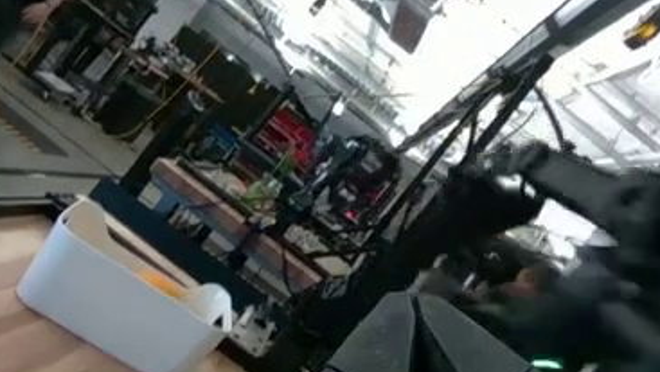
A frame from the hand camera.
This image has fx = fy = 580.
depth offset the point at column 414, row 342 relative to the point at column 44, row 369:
-39 cm
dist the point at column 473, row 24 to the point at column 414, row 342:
504 cm
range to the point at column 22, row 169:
356 cm
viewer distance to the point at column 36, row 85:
514 cm
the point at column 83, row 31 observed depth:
504 cm
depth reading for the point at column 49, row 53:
504 cm
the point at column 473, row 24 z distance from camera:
480 cm
